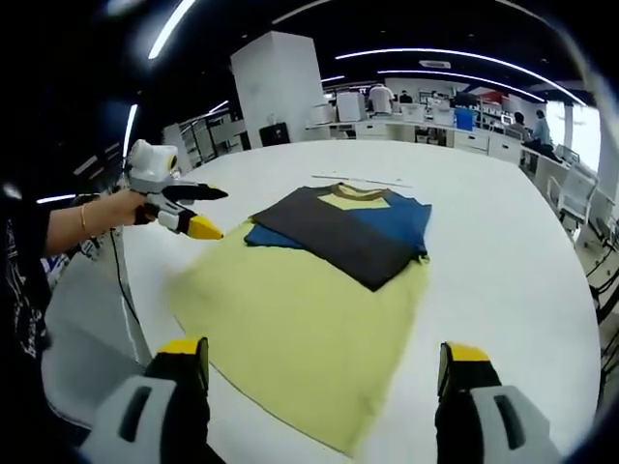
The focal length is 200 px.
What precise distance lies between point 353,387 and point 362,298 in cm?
10.2

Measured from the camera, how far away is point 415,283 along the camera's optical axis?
22.2 centimetres

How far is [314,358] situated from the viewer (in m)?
0.175

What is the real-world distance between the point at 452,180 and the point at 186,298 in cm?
65.1

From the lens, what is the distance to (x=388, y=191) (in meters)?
0.410

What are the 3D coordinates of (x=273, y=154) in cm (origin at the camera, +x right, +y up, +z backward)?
(-26.5, 53.3, -104.6)

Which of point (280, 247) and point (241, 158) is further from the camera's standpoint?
point (241, 158)

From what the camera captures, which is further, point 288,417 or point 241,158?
point 241,158

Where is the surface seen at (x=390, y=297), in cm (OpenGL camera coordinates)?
(7.9, -5.5, -21.6)

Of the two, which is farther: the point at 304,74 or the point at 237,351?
the point at 304,74

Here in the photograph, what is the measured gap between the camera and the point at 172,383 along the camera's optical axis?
5.3 centimetres

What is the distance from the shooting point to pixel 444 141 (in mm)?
3464

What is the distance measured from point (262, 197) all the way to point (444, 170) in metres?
0.543

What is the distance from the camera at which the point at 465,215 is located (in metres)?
0.314

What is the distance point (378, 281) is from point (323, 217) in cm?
17.6

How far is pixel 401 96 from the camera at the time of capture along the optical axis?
4.229 meters

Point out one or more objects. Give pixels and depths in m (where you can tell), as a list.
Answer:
- template (289,337): 0.196 m
- white table (503,251)

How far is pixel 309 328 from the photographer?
0.202 metres
